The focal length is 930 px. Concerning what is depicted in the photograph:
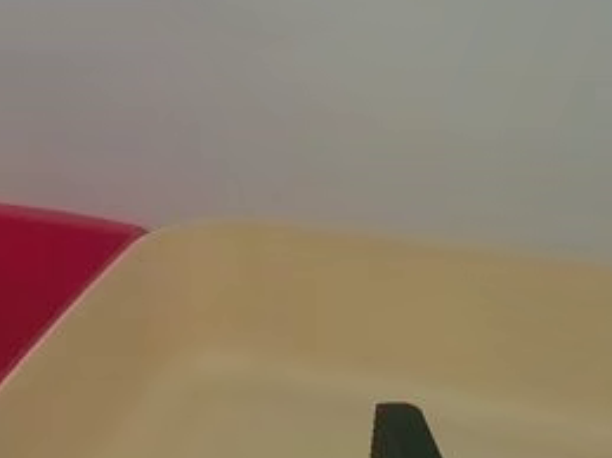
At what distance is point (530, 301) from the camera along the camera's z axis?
0.409 metres

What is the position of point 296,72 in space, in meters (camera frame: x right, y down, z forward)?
(-0.006, -0.076, 0.457)

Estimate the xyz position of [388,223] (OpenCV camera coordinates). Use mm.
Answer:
(39, -3, 477)

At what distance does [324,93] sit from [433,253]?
100mm

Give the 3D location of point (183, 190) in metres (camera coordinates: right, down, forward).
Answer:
(-0.066, -0.021, 0.493)

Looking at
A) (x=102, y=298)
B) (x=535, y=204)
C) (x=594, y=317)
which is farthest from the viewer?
(x=535, y=204)

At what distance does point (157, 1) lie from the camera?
1.489ft

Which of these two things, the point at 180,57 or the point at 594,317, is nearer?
the point at 594,317

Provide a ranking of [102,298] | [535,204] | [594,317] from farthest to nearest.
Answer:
[535,204], [594,317], [102,298]

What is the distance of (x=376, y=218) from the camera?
47.7cm

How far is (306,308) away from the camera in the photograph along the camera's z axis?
427 mm

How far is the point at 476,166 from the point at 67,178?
0.701ft

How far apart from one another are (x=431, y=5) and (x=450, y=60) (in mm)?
26

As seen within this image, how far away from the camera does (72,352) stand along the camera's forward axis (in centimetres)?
32.9

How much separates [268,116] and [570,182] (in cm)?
14.3

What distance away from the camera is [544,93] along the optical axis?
44.3cm

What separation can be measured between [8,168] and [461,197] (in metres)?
0.244

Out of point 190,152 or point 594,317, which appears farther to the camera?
point 190,152

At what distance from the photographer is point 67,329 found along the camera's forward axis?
324 mm

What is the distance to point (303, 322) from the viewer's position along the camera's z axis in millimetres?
430

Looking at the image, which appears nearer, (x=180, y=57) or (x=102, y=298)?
(x=102, y=298)

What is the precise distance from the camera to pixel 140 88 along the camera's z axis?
0.474m

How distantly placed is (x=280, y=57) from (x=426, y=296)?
0.441ft
